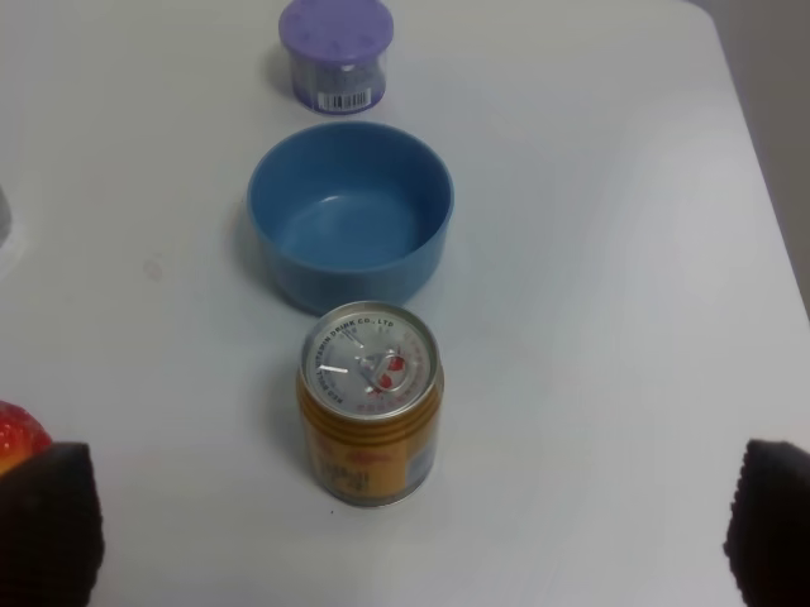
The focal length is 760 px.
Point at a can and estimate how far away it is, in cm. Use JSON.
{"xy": [371, 423], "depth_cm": 30.9}
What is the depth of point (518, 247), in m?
0.481
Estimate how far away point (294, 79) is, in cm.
53.8
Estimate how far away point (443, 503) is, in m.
0.379
